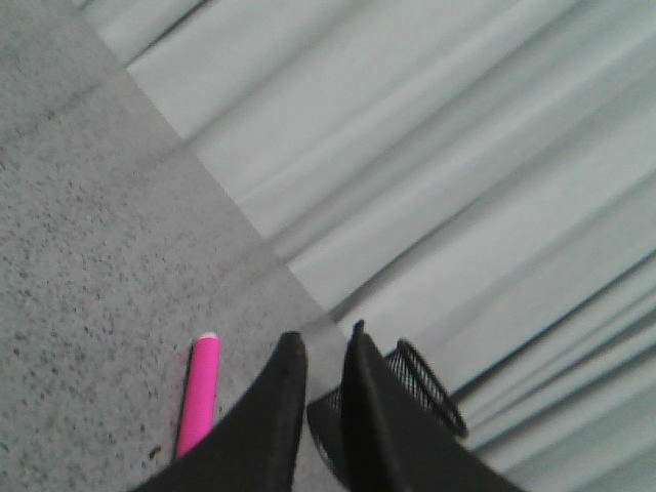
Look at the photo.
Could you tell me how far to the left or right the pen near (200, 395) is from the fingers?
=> Left by 6.6 centimeters
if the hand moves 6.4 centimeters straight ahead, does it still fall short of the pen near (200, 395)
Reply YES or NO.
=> YES
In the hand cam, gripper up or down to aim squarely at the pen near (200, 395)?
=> Down
